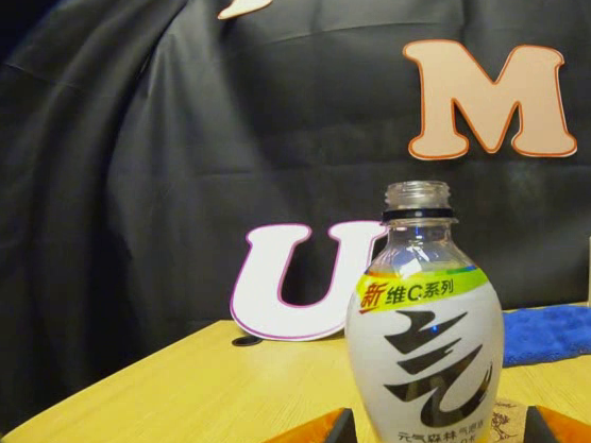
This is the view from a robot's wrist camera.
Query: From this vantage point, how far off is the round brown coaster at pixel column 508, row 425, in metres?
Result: 0.18 m
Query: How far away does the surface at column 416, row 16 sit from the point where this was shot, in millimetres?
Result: 670 mm
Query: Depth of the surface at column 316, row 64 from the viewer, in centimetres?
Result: 74 cm
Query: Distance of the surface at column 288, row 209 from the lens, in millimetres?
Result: 773 mm
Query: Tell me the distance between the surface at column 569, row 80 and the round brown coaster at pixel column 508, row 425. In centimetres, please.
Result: 83 cm
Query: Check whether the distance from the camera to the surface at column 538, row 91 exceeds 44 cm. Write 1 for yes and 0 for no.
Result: 1
